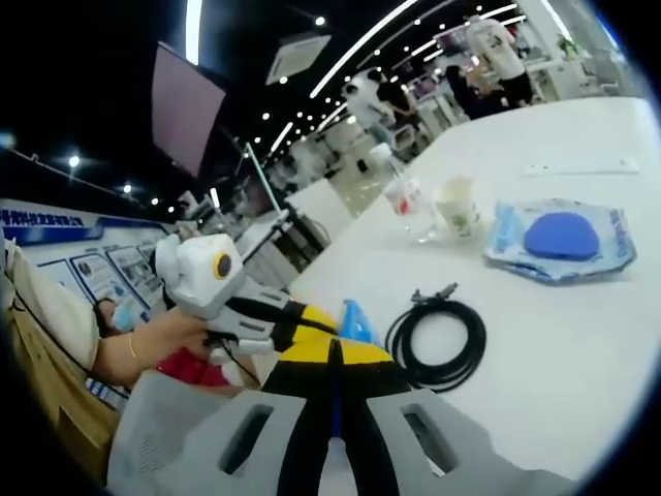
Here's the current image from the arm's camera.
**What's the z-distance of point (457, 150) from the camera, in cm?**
58.7

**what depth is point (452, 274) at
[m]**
0.260

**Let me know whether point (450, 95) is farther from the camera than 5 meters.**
Nope

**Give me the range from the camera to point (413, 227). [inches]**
13.8

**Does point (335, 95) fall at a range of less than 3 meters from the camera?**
Nope

